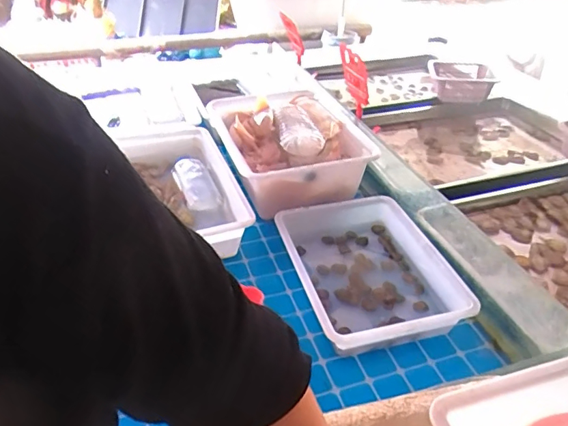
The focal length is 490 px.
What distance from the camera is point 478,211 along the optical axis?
40.65 inches

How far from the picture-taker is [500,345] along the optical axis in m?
0.77

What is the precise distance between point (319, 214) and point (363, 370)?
34.5 centimetres

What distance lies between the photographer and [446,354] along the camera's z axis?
788 millimetres

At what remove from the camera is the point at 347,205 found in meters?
1.00

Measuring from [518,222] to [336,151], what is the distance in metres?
0.40

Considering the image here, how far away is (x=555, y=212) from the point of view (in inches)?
41.58

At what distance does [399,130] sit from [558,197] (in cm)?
48.5

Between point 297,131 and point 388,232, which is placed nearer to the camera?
point 388,232

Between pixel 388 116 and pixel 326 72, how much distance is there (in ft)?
1.19

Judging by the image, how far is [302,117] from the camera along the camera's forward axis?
1198mm

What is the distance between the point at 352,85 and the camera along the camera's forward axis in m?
1.10

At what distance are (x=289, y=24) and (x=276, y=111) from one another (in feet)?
1.23

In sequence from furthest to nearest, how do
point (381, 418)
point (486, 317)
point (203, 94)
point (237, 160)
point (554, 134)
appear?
point (203, 94), point (554, 134), point (237, 160), point (486, 317), point (381, 418)

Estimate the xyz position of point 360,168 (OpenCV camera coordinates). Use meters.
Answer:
(0.166, -0.095, 1.050)

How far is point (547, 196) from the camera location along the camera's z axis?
3.473 feet

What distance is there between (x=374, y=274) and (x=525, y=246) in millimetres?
317

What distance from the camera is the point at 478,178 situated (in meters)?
1.10

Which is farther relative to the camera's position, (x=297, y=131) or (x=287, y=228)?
(x=297, y=131)

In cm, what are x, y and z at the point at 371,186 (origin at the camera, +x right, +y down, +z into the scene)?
(20.7, -6.3, 115.6)

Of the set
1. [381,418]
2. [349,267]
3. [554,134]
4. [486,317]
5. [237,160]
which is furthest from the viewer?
[554,134]

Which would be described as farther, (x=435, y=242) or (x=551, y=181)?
(x=551, y=181)

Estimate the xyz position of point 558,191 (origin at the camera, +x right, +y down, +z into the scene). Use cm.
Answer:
(59.9, -4.7, 105.9)
